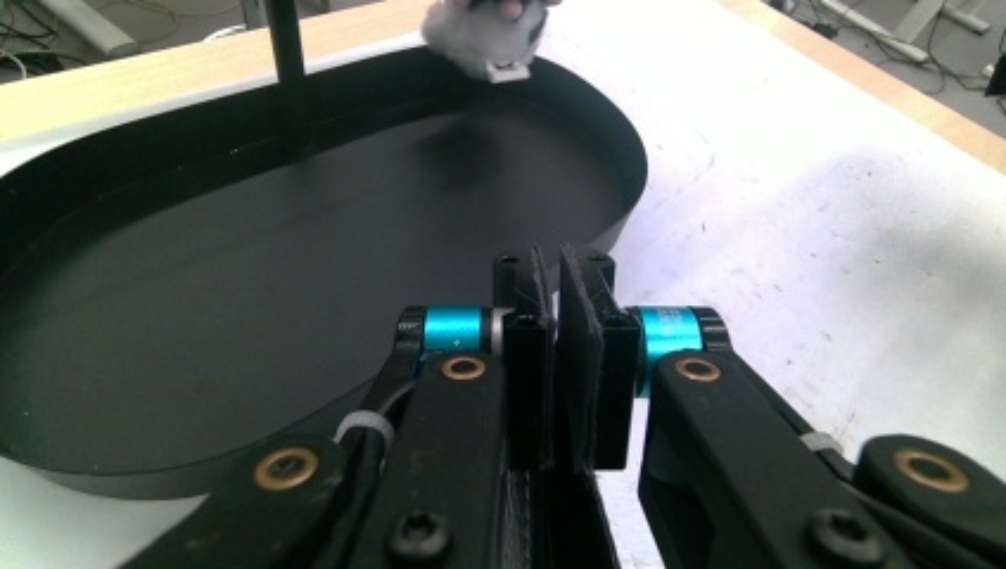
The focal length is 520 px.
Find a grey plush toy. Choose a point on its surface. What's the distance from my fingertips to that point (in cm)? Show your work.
Where the fingertips would meet: at (547, 318), depth ~ 11.4 cm
Grey plush toy: at (487, 29), depth ~ 23.9 cm
Ahead = object depth - fingertip depth = 23.9 - 11.4 = 12.5 cm
Right of the fingertips ~ -1.7 cm
Down from the fingertips ~ -12.7 cm
Straight-line distance = sqrt(ahead**2 + right**2 + down**2) = sqrt(12.5**2 + (-1.7)**2 + (-12.7)**2) = 17.9 cm
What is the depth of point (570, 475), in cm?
8.7
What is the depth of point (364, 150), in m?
0.268
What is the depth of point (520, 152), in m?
0.292
